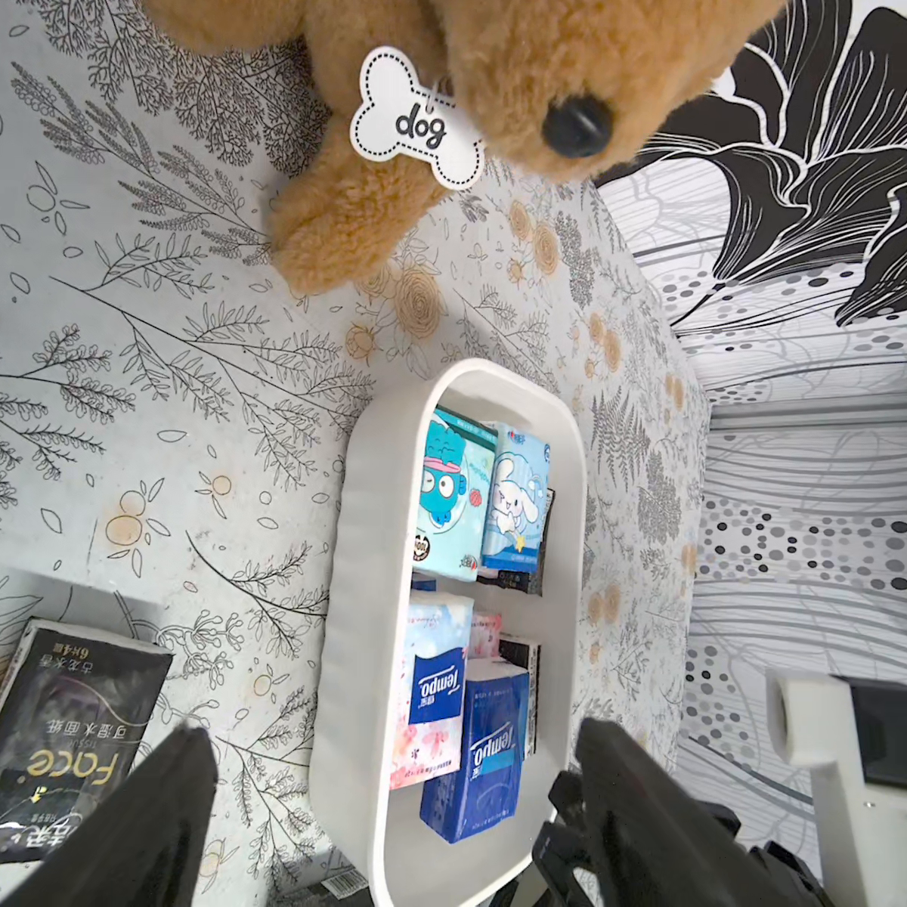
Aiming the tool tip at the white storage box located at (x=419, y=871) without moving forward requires two centimetres right and eighteen centimetres down.
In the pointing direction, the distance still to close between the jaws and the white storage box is seven centimetres.
